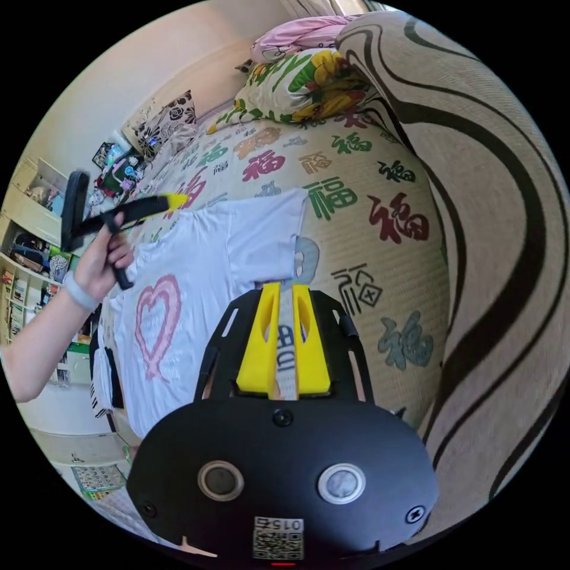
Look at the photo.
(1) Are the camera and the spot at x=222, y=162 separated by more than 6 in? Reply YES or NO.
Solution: YES
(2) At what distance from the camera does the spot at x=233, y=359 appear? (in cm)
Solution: About 7 cm
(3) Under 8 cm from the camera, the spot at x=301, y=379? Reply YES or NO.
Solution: YES
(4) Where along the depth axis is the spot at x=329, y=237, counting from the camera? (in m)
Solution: About 0.24 m
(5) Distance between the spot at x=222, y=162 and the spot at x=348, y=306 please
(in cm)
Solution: About 53 cm
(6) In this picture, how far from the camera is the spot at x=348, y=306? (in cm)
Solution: About 20 cm
